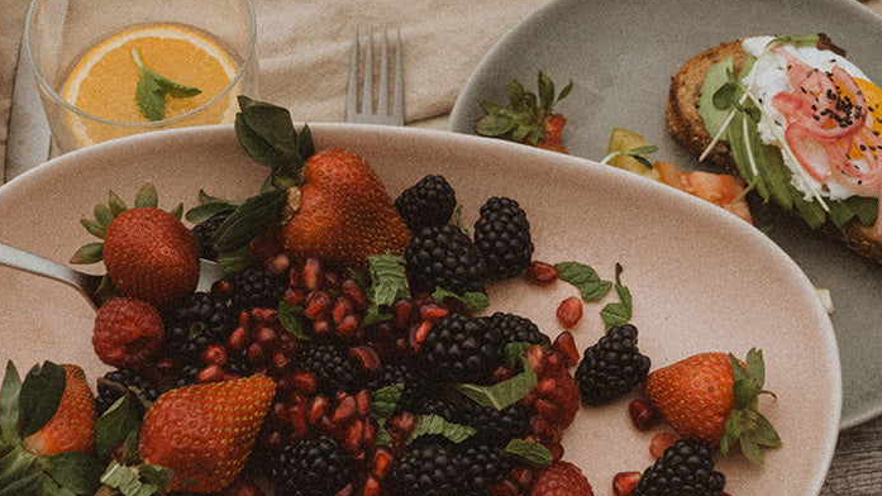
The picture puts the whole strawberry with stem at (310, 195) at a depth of 54.3 centimetres.
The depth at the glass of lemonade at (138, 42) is 61.2 centimetres.
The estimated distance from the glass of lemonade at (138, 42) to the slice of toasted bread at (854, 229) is 27.2 centimetres.
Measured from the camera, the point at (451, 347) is 54.0 centimetres away.
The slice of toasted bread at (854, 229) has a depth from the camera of 60.4 centimetres.
